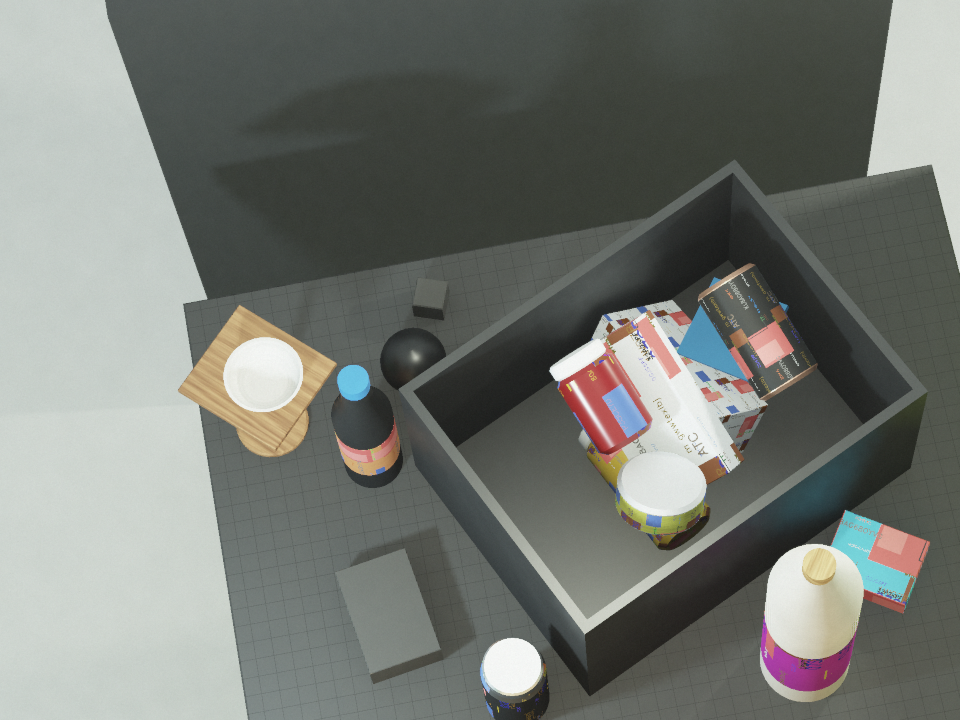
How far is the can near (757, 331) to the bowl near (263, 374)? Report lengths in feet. ~1.6ft
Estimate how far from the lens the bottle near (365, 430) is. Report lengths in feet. ~10.0ft
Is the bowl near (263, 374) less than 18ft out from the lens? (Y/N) Y
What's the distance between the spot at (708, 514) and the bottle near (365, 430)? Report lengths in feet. ~1.2ft
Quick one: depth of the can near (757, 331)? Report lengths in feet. ~9.9ft
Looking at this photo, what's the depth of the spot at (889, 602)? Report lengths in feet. ~10.1ft
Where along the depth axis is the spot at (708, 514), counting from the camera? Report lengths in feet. ~10.2ft
